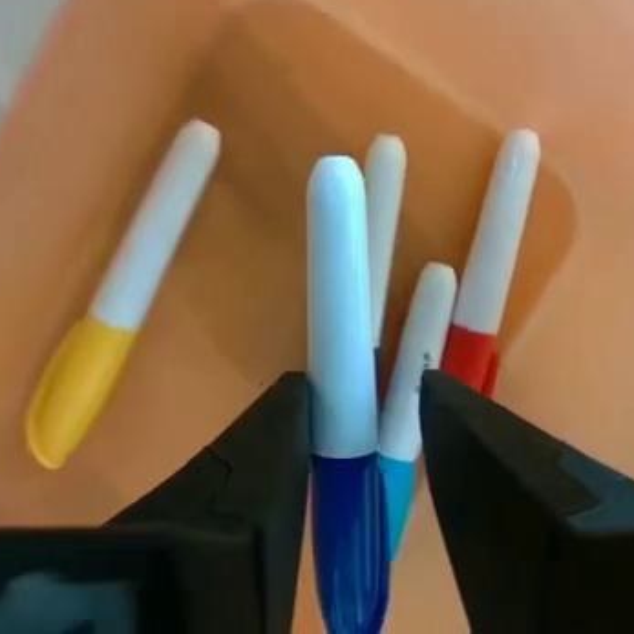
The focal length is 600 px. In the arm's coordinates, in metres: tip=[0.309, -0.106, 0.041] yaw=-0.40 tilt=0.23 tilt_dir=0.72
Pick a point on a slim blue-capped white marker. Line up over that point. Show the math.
Slim blue-capped white marker: pixel (351, 560)
Going straight down, the gripper lands at: (378, 406)
Gap right in the image ≈ -0.007 m
Gap up in the image ≈ -0.020 m
Image right, in the arm's axes = (cos(yaw), sin(yaw)) = (cos(-0.40), sin(-0.40)) = (0.921, -0.389)
Image up, in the arm's axes = (-sin(yaw), cos(yaw)) = (0.389, 0.921)
Move = gap right × image right + gap up × image up = -0.007 × (0.921, -0.389) + (-0.020) × (0.389, 0.921) = (-0.014, -0.016) m
Goal = tip + move = (0.309, -0.106) + (-0.014, -0.016) = (0.295, -0.122) m
Distance to move = √((-0.014)² + (-0.016)²) = 0.021 m
Lined up already (within 0.02 m)? 0.021 ≥ 0.02, so no
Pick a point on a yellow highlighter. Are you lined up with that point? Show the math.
Yellow highlighter: pixel (88, 360)
Going straight down, the gripper lands at: (378, 406)
Gap right in the image ≈ -0.061 m
Gap up in the image ≈ 0.001 m
Image right, in the arm's axes = (cos(yaw), sin(yaw)) = (cos(-0.40), sin(-0.40)) = (0.921, -0.389)
Image up, in the arm's axes = (-sin(yaw), cos(yaw)) = (0.389, 0.921)
Move = gap right × image right + gap up × image up = -0.061 × (0.921, -0.389) + 0.001 × (0.389, 0.921) = (-0.056, 0.025) m
Goal = tip + move = (0.309, -0.106) + (-0.056, 0.025) = (0.253, -0.081) m
Distance to move = √((-0.056)² + 0.025²) = 0.061 m
Lined up (within 0.02 m)? 0.061 ≥ 0.02, so no
